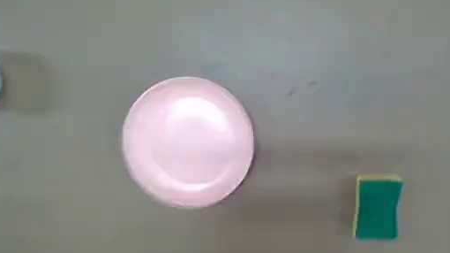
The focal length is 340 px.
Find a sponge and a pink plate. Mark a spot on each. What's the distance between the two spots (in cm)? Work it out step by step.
Sponge: pixel (378, 210), depth ≈ 54.2 cm
Pink plate: pixel (188, 142), depth ≈ 53.8 cm
Offset across the image ≈ 31.9 cm
Depth offset = 54.2 - 53.8 = 0.4 cm
Distance = √(offset across the image² + depth offset²) = √(31.9² + 0.4²) = 31.9 cm
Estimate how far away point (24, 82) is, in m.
0.52
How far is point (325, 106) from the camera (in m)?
0.53
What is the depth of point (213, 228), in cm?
57.3
